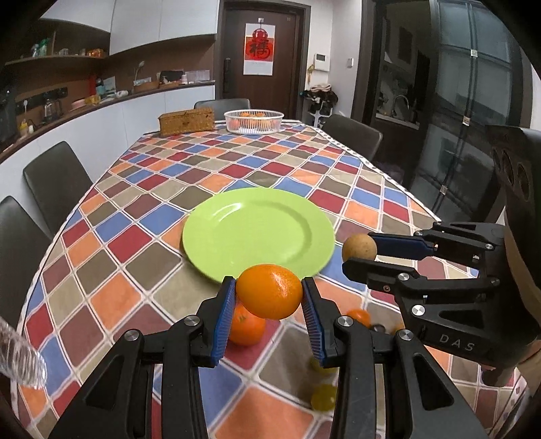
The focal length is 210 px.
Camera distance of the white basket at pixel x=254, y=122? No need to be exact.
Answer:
77 cm.
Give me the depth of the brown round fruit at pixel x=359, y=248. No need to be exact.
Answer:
14 cm.
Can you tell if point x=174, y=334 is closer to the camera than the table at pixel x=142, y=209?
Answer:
Yep.
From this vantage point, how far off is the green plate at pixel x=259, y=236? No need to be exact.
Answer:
31 cm.
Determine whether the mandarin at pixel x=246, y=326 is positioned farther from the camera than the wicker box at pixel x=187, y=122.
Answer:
Nope.
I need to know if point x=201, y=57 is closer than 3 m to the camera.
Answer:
Yep.
